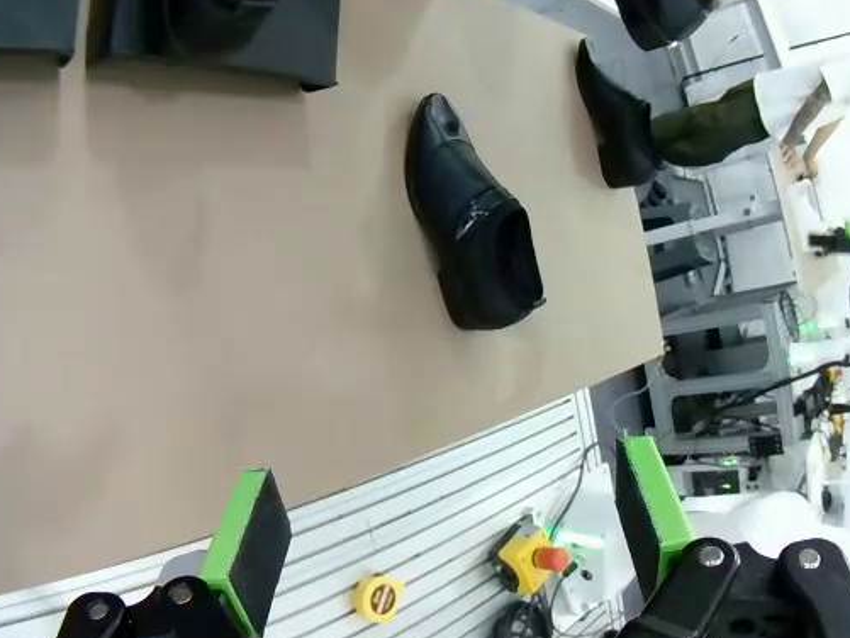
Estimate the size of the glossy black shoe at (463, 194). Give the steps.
Real size ≈ 26.9 cm
Endpoints: (428, 95), (509, 324)
Size in the image = sqrt((509 - 428)^2 + (324 - 95)^2) = 243 px
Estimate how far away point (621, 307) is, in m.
0.961
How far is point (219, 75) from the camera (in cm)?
51.4
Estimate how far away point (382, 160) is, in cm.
64.2
